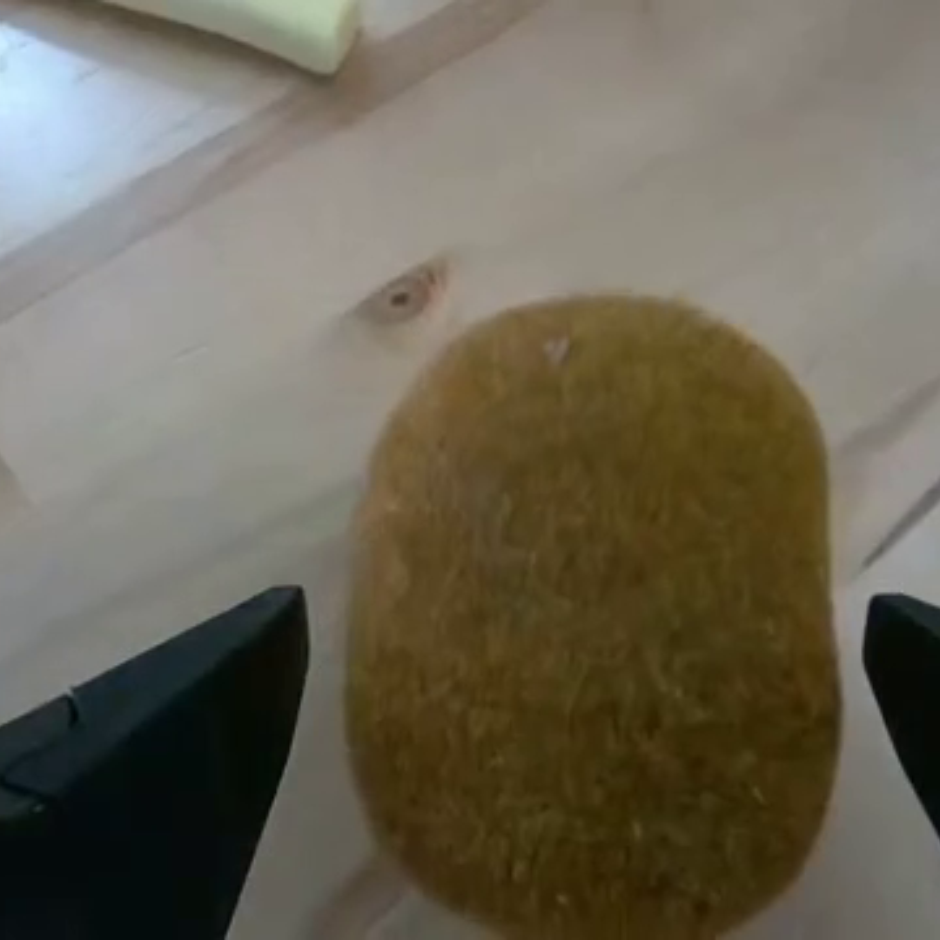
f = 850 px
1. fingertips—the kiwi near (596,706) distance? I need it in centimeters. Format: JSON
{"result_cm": 2.5}
